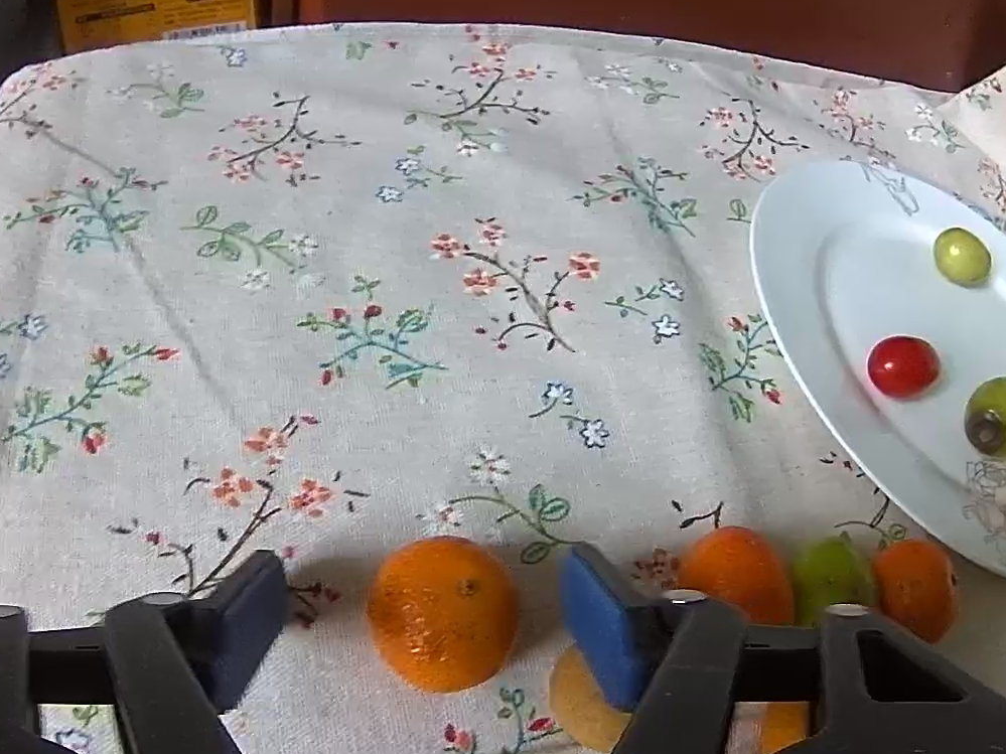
the orange at pixel (440, 608) camera depth (mm) = 144
direct distance the orange at pixel (440, 608)–the red fruit at pixel (905, 366) (mm) = 175
the red fruit at pixel (905, 366) depth estimate (mm) = 211
